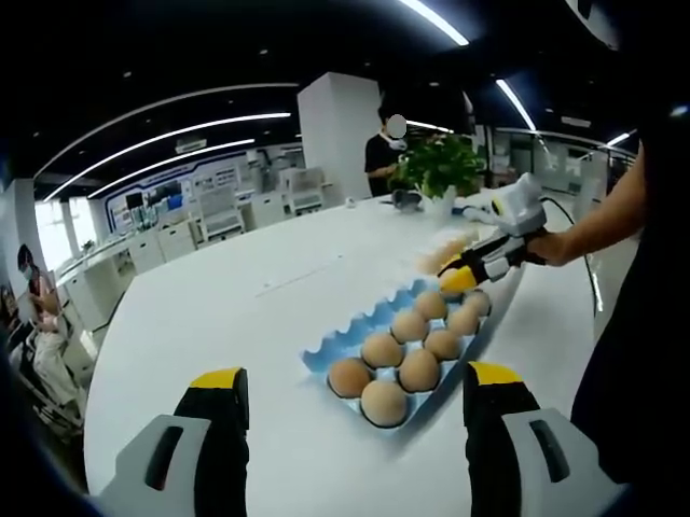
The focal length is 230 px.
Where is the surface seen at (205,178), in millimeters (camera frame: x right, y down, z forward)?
(-4256, -2419, 5321)

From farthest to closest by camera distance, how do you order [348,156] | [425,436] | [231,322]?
[348,156] → [231,322] → [425,436]

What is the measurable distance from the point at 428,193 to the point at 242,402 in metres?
0.83

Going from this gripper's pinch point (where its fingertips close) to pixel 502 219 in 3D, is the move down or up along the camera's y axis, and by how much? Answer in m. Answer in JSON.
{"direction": "up", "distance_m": 0.108}

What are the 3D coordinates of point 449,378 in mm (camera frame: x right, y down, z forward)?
(111, 134, 222)

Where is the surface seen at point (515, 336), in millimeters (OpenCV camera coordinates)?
(232, 106, 252)

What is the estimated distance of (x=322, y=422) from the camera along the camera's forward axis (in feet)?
0.63

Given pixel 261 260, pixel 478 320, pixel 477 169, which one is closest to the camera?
pixel 478 320

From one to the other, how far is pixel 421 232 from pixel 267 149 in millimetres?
6274

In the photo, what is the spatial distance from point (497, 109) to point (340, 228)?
18.471 feet

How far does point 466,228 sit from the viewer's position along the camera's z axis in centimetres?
69.3

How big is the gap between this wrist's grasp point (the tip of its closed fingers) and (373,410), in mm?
88

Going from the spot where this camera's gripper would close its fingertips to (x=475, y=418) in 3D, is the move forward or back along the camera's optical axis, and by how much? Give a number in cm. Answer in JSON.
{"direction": "back", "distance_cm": 6.2}

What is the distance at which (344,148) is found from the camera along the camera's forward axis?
3.00 m

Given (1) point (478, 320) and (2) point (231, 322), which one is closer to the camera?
(1) point (478, 320)

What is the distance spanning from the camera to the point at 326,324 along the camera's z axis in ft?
1.13

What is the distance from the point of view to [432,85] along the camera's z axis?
3.31m

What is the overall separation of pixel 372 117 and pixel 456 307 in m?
3.73

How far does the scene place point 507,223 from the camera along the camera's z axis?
0.25m

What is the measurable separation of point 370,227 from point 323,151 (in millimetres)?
2919

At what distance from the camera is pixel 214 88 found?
87.80 inches

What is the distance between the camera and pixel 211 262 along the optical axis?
0.67m

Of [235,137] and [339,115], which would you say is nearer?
[339,115]

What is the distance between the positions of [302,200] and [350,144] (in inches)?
45.32

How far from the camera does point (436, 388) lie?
0.617ft

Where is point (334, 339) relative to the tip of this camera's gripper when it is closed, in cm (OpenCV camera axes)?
(-1.9, 4.6, 14.7)

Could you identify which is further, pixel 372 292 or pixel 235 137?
pixel 235 137
